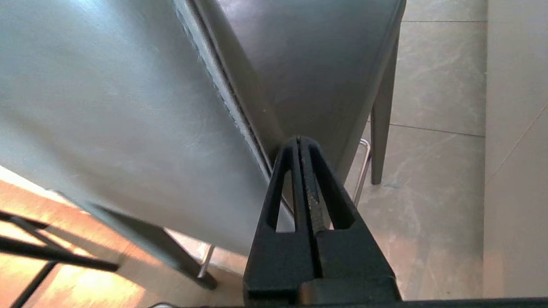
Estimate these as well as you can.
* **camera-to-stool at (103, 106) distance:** 12.6 cm
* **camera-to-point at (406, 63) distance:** 109.5 cm
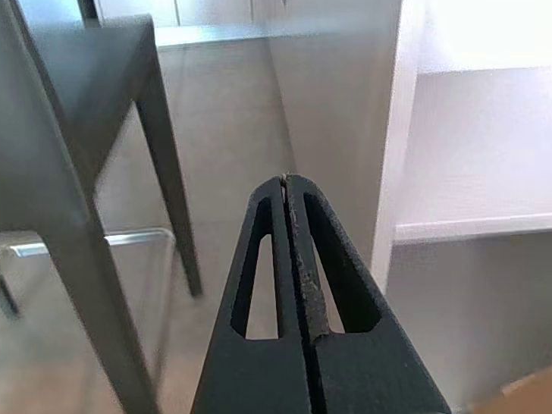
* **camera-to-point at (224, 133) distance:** 151.5 cm
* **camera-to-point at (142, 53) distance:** 59.0 cm
